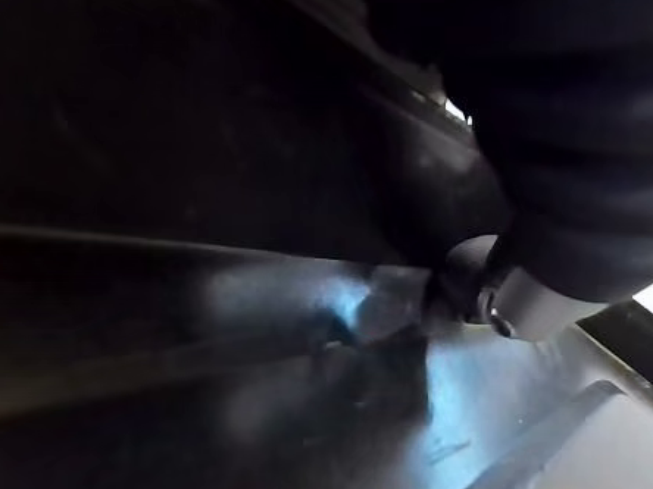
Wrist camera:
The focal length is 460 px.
point (94,162) depth value = 69mm
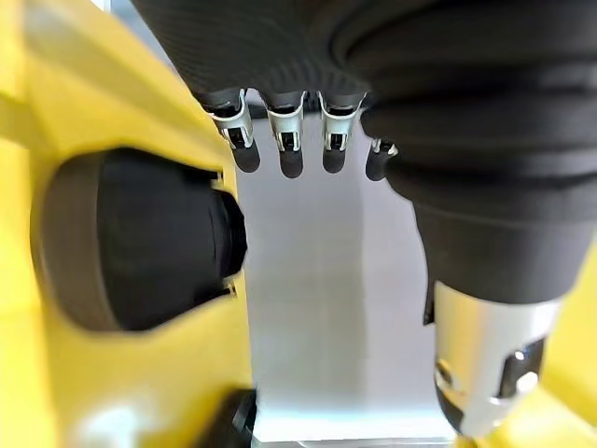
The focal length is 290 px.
point (443,288) depth value = 77mm
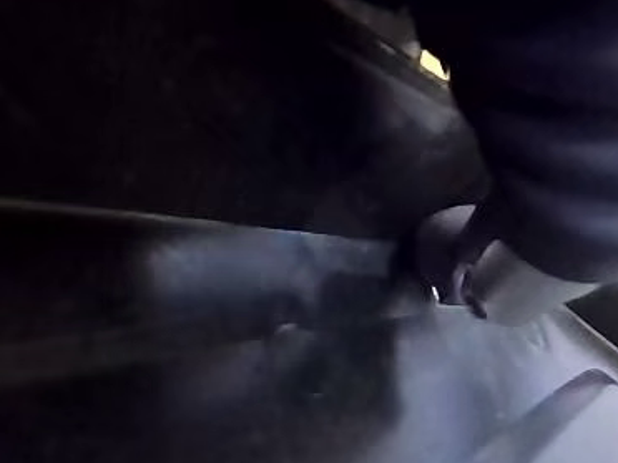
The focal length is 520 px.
point (163,349) depth value = 76mm
